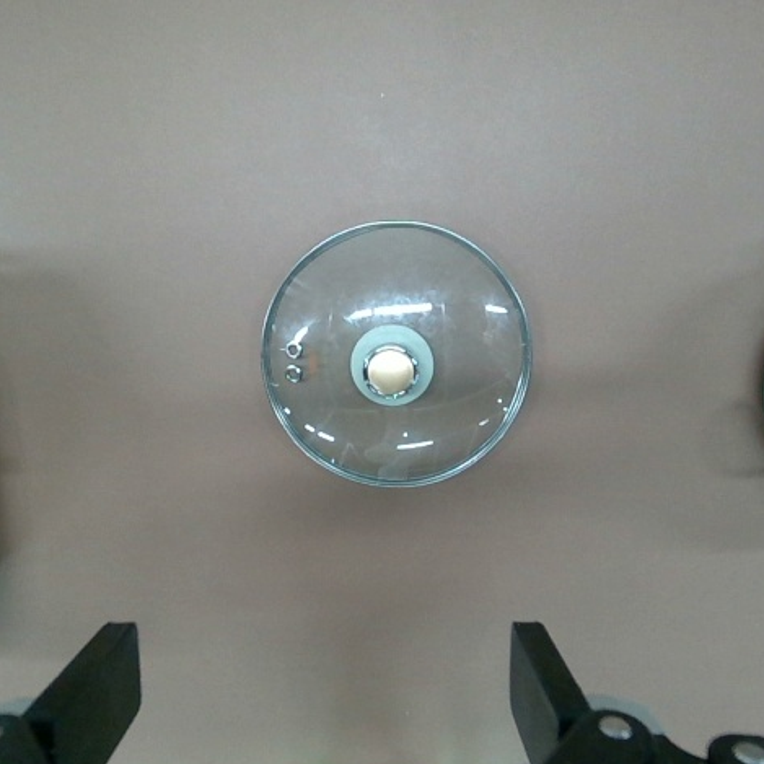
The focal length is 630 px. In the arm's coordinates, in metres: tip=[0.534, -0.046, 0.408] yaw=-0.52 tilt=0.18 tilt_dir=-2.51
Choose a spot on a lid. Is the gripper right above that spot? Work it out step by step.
Lid: at (396, 351)
Spot straight below the gripper: (387, 359)
Offset right in the picture ~ 0.008 m
Offset up in the picture ~ 0.007 m
Picture right, in the arm's axes = (cos(yaw), sin(yaw)) = (cos(-0.52), sin(-0.52)) = (0.868, -0.497)
Picture up, in the arm's axes = (-sin(yaw), cos(yaw)) = (0.497, 0.868)
Move = offset right * picture right + offset up * picture up = 0.008 * (0.868, -0.497) + 0.007 * (0.497, 0.868) = (0.010, 0.002) m
New position = tip + move = (0.534, -0.046) + (0.010, 0.002) = (0.544, -0.044) m
Length of the move = sqrt(0.010**2 + 0.002**2) = 0.010 m
Lined up (within 0.02 m)? 0.010 < 0.02, so yes
